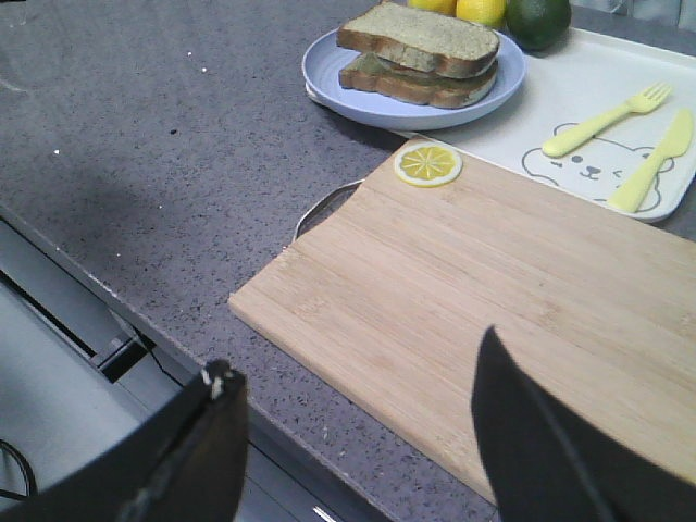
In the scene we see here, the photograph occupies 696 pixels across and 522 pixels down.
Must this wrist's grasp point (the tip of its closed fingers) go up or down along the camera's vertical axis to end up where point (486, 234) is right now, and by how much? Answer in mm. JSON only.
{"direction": "up", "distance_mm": 43}

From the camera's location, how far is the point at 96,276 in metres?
0.425

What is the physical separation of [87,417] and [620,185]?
1302 millimetres

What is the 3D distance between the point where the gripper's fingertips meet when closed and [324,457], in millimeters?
218

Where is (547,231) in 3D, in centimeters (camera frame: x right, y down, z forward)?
(15.3, -1.3, 40.5)

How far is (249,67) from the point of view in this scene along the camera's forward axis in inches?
24.98

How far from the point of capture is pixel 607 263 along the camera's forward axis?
0.379 metres

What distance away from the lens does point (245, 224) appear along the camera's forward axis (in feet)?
1.488

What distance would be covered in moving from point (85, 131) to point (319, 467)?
43.7 cm

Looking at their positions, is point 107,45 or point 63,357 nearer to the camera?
point 107,45

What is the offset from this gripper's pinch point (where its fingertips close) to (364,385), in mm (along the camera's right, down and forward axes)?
(9, 52, 213)

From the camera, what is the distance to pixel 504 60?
0.553 meters

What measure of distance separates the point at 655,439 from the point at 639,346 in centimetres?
6.0

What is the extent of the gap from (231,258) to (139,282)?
71mm

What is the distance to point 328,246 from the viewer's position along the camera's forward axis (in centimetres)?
40.7

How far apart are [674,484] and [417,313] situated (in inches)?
11.69

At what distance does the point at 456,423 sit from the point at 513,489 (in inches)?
9.03

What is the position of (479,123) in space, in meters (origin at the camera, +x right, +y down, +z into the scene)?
(0.132, -0.122, 0.526)

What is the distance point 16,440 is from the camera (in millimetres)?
1294

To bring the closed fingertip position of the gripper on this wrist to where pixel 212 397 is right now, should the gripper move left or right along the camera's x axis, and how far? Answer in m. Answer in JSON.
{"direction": "left", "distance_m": 0.026}

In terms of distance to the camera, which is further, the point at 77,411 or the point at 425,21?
the point at 77,411

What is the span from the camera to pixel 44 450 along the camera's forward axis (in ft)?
4.167

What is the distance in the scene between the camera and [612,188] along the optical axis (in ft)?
1.473

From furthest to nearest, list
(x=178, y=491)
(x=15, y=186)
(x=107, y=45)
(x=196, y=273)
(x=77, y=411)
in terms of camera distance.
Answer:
(x=77, y=411)
(x=107, y=45)
(x=15, y=186)
(x=196, y=273)
(x=178, y=491)

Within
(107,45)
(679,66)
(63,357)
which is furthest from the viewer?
(63,357)

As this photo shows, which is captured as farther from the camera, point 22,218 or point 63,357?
point 63,357

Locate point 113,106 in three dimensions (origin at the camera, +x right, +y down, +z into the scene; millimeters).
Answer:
(-255, -157, 596)
